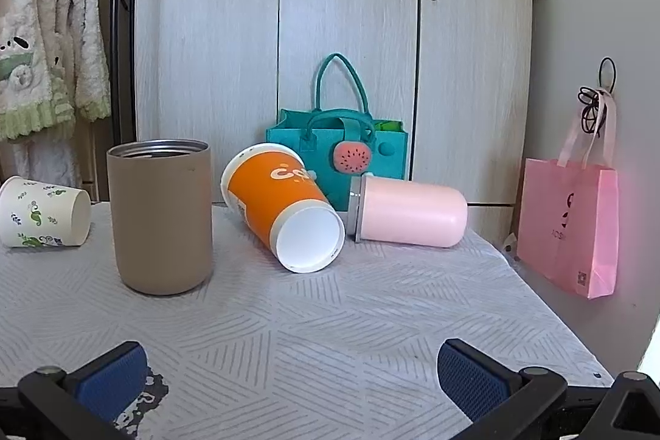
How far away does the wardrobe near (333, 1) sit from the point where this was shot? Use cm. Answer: 97.3 centimeters
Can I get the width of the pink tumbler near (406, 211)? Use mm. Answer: 59 millimeters
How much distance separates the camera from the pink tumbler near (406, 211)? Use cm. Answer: 40.3 centimeters
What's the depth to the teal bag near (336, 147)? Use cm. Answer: 88.2 centimeters
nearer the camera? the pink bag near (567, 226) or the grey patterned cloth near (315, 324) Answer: The grey patterned cloth
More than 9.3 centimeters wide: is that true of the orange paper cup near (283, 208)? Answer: Nope
